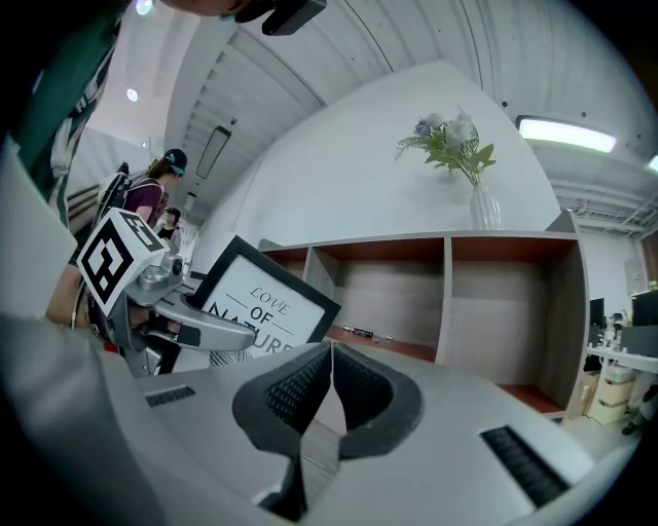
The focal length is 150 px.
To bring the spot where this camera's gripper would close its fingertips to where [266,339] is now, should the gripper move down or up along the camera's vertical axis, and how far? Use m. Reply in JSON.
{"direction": "down", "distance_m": 0.036}

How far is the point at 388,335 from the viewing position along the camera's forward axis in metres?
0.380

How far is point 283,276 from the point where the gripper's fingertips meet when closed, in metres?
0.091

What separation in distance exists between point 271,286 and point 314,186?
782 mm

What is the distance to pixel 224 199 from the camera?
2.697 metres

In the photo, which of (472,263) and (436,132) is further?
(472,263)

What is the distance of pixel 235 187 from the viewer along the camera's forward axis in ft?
7.588

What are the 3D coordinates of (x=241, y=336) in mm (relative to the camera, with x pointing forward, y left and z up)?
(134, 90, -75)

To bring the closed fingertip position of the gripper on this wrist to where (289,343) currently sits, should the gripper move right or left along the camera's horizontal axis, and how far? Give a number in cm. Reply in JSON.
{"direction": "left", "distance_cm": 4.1}

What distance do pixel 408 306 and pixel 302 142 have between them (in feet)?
4.899

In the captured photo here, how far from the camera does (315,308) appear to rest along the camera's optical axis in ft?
0.602

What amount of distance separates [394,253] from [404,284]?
0.093m

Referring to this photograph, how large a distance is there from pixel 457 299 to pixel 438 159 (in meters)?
0.344

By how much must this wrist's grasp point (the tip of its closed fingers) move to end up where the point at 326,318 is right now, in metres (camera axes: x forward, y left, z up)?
(0.080, -0.002, -0.019)

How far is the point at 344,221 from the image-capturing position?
60.3 centimetres

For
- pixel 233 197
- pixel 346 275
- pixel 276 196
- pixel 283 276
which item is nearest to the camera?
pixel 283 276

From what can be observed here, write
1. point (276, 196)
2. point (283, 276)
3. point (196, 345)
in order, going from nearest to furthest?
1. point (196, 345)
2. point (283, 276)
3. point (276, 196)

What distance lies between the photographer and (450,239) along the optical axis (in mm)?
245

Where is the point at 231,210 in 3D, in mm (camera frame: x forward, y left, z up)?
(1890, 1375, 714)

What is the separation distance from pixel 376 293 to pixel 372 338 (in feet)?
0.418

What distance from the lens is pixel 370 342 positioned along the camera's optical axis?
1.172 feet

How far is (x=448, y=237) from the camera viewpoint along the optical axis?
0.245 meters

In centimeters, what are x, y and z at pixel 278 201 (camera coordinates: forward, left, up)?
(102.7, 37.2, 42.1)

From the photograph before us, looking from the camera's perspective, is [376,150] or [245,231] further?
[245,231]

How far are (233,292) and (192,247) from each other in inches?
206.31

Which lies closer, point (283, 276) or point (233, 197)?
point (283, 276)

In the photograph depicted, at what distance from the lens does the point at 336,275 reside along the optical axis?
0.519 metres
